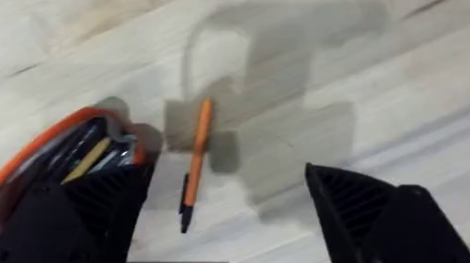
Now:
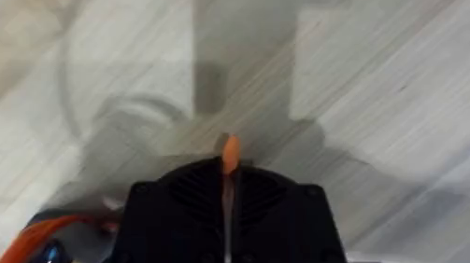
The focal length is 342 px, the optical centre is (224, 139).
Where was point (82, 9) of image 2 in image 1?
[164, 1]
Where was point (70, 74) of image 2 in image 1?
[142, 33]
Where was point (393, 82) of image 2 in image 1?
[322, 103]
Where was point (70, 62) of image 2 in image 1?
[145, 26]
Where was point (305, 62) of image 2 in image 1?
[275, 73]
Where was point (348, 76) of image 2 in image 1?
[297, 90]
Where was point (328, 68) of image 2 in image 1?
[287, 81]
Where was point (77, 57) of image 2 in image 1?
[150, 25]
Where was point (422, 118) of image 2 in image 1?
[333, 131]
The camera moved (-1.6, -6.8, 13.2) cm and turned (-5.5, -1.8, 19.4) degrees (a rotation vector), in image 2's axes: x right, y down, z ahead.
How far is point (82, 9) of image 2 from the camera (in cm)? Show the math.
In image 1: (164, 1)
Lens distortion: small
Without the rotation = (164, 1) rotated by (5.5, 1.8, -19.4) degrees = (123, -10)
Disparity in x = 123 - 82 = 41 px
Pixels from centre = 123 - 224 = -101 px
Depth = (focal length * move right - pixels from centre * move ahead) / disparity = (342 * (-1.6) - (-101) * 13.2) / 41 = (-547.2 - (-1333.2)) / 41 = 786 / 41 = 19.2 cm
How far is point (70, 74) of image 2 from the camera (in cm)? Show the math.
In image 1: (142, 33)
Lens distortion: small
Without the rotation = (142, 33) rotated by (5.5, 1.8, -19.4) degrees = (114, 30)
Disparity in x = 114 - 70 = 44 px
Pixels from centre = 114 - 224 = -110 px
Depth = (focal length * move right - pixels from centre * move ahead) / disparity = (342 * (-1.6) - (-110) * 13.2) / 44 = (-547.2 - (-1452)) / 44 = 904.8 / 44 = 20.6 cm
